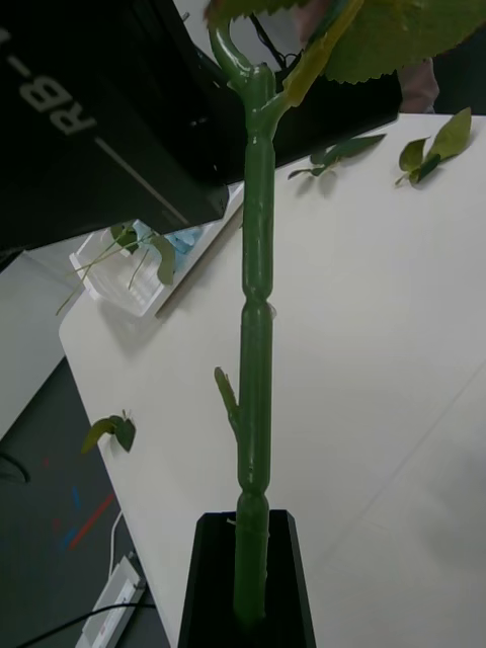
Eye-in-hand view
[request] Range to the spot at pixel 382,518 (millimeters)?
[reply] 365 mm.
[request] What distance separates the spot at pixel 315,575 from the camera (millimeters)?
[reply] 378 mm.
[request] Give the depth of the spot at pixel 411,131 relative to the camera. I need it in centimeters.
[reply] 56.9 cm.
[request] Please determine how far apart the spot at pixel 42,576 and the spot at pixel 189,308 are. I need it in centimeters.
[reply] 185.5 cm.
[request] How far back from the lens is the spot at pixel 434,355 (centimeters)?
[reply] 40.3 cm.
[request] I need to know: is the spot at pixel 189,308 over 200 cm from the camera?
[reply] No.
